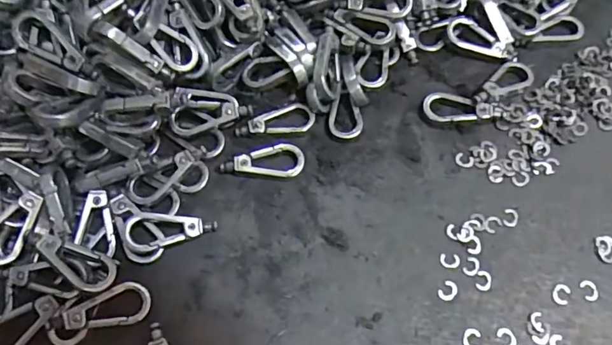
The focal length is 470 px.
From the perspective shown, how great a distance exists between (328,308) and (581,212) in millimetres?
116

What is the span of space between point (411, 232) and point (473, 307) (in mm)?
38

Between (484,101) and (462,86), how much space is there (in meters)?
0.016

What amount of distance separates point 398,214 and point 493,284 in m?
0.047

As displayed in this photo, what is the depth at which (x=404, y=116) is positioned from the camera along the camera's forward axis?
22.4cm

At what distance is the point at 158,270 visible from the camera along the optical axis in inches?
7.65

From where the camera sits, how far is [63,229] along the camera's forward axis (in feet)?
0.629

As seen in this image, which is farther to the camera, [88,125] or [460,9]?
[460,9]

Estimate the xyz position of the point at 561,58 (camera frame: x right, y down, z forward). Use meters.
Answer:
(0.128, -0.057, 0.234)

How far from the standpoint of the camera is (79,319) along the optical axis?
7.04 inches

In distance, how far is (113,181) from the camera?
0.642ft

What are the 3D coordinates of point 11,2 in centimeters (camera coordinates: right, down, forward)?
(-12.9, -7.4, 20.5)

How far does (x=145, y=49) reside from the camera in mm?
203

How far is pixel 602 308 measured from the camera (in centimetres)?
18.5

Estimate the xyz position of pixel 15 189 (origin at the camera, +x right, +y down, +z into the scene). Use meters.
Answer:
(-0.123, 0.007, 0.199)

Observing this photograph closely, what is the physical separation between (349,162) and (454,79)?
0.229ft

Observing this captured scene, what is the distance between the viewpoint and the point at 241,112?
21.6 centimetres

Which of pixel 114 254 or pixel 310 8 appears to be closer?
pixel 114 254

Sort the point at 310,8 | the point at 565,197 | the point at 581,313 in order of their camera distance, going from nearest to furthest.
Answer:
the point at 581,313
the point at 565,197
the point at 310,8

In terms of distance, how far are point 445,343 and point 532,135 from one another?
0.337ft

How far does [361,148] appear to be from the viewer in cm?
21.7

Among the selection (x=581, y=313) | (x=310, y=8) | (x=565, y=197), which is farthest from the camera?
(x=310, y=8)
